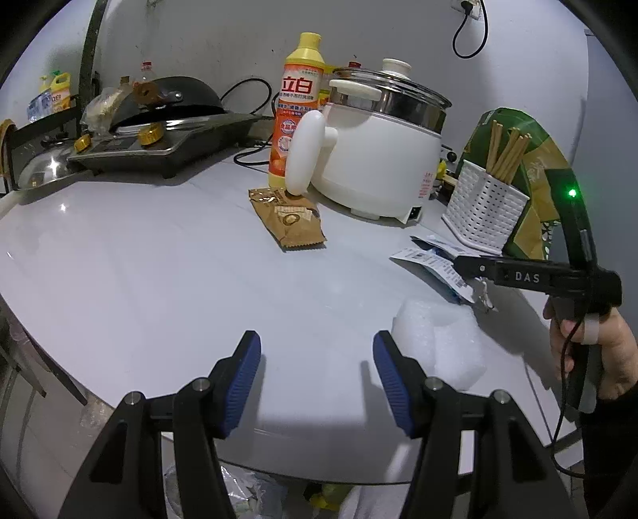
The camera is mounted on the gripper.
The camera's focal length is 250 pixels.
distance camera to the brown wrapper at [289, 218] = 24.0 centimeters
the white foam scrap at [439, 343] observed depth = 13.7 centimeters
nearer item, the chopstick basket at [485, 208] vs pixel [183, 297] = pixel [183, 297]
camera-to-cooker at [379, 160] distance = 24.6 centimeters
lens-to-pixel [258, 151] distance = 50.0 centimeters
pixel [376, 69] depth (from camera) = 45.7 centimeters
